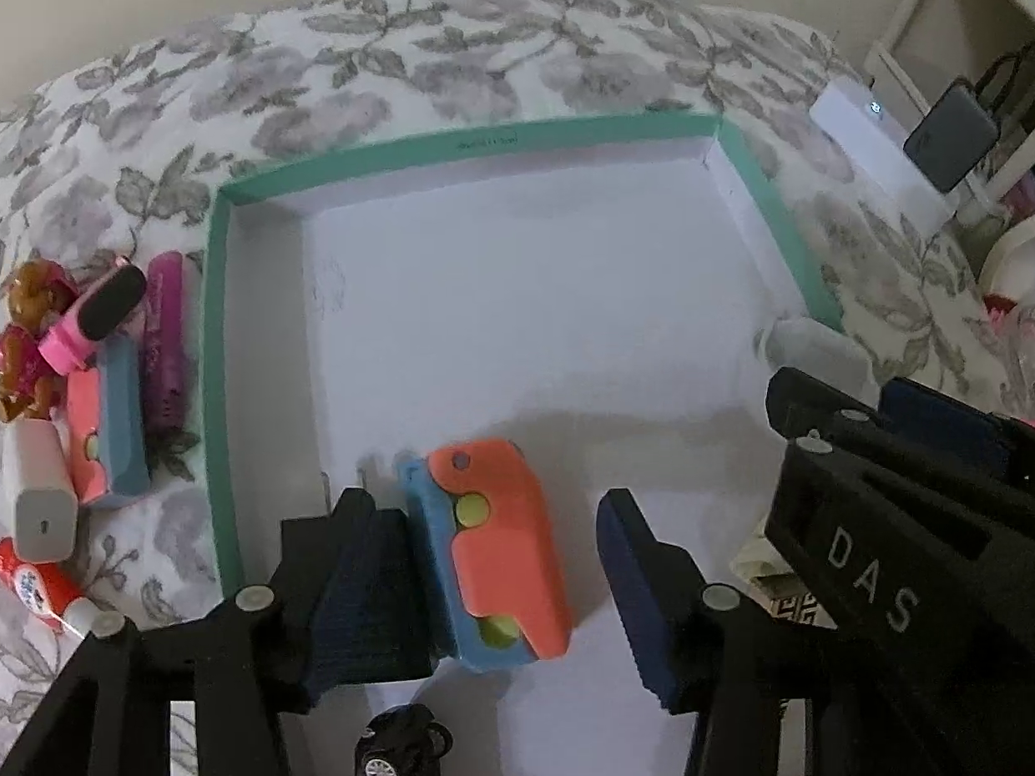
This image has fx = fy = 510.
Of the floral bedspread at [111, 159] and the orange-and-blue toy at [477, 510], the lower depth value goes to the orange-and-blue toy.
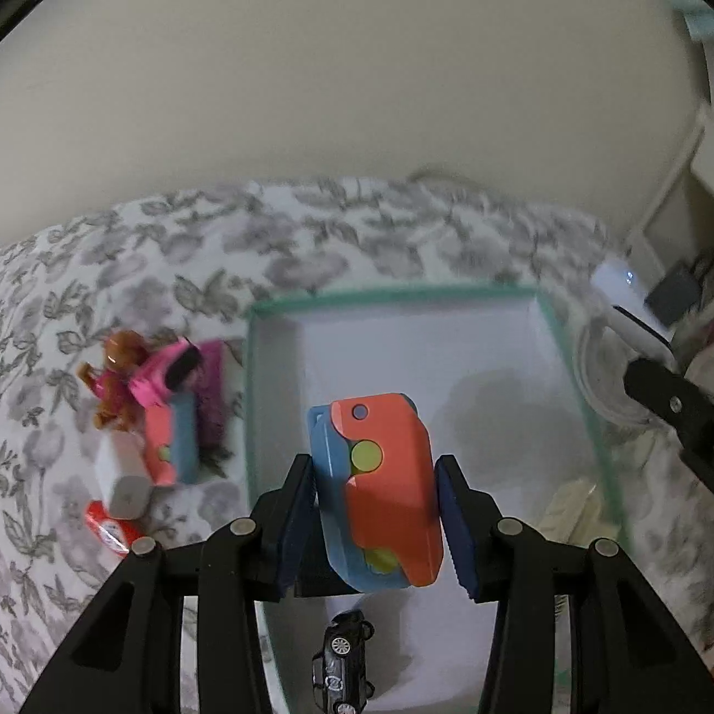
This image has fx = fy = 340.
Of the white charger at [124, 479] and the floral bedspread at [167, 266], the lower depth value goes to the white charger.
